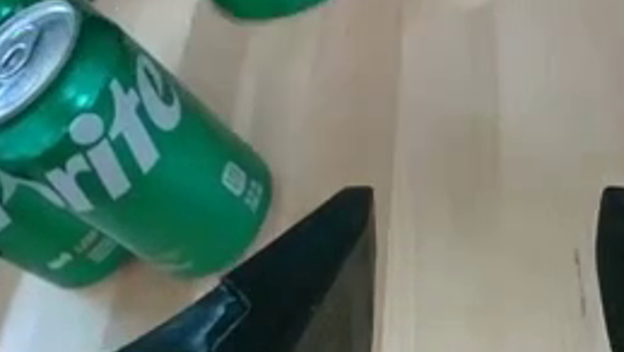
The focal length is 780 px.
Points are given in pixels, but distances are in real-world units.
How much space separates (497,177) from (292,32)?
0.16 m

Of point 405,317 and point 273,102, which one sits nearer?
point 405,317

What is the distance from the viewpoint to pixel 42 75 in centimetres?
27.0

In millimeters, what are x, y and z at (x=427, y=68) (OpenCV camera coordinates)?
(52, -48, 341)

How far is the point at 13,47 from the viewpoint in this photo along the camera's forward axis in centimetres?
28.6

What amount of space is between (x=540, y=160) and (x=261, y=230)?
12.4 cm

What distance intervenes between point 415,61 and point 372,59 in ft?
0.08

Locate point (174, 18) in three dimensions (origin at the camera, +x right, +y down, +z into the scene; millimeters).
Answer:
(-82, -95, 473)

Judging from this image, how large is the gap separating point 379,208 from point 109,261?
0.13 metres

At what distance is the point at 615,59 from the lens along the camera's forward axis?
0.957 feet

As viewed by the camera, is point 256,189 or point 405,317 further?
point 256,189

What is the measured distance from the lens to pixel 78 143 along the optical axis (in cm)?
27.5

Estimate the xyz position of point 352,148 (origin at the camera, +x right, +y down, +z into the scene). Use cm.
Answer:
(1.8, -1.2, 34.1)

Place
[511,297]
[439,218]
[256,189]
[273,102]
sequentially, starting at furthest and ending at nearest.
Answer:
[273,102]
[256,189]
[439,218]
[511,297]

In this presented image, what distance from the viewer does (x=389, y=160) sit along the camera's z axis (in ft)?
1.07

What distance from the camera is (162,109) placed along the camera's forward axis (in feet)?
0.96

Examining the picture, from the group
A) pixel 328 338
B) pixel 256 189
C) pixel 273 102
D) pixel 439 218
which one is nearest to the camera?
pixel 328 338

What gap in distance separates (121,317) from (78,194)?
9.3cm

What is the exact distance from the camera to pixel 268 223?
0.34 metres

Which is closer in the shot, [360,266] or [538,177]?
[360,266]

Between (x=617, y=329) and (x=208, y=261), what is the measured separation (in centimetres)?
25.6

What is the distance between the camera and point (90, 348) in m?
0.37

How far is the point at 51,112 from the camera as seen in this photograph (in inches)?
10.61
